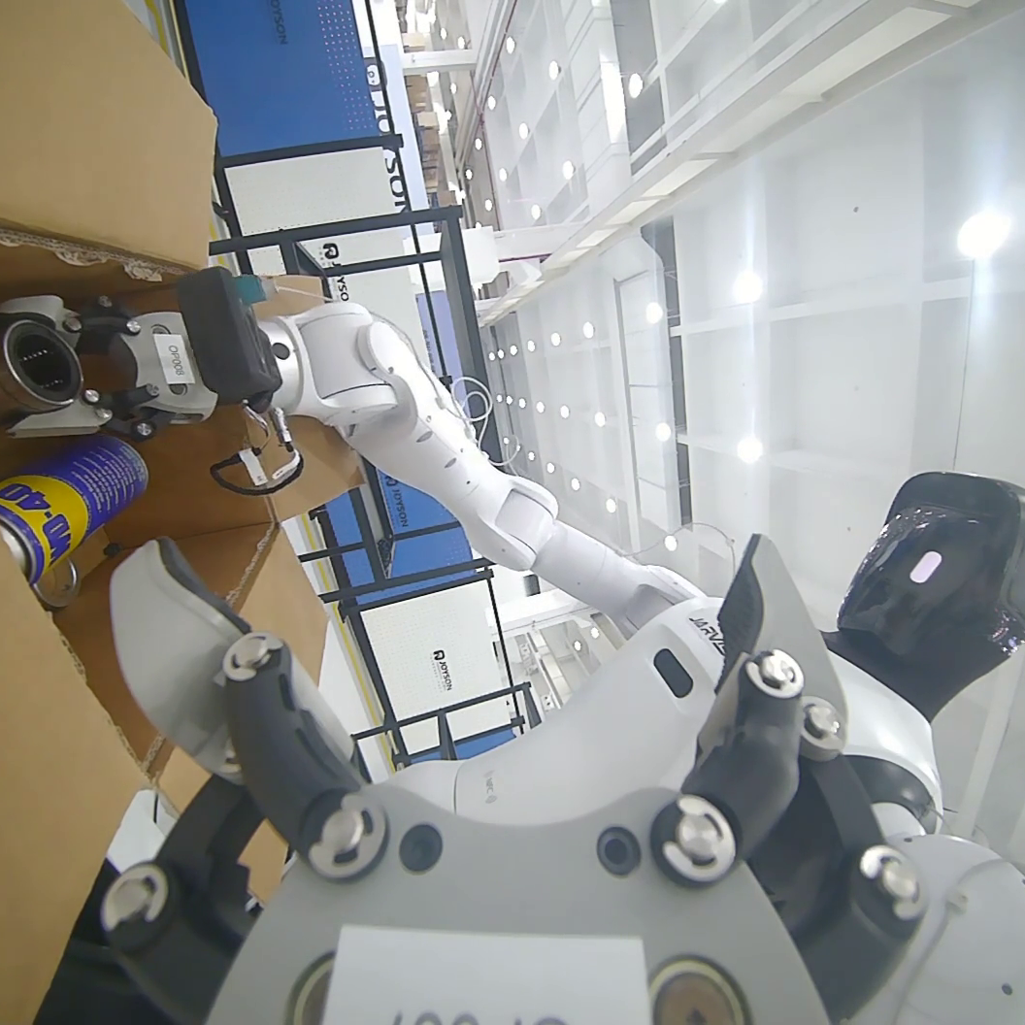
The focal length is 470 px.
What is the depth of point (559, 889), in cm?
5.4
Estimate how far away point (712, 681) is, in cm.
41.6
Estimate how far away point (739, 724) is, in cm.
7.5
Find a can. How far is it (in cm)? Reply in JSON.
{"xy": [65, 496], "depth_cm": 29.0}
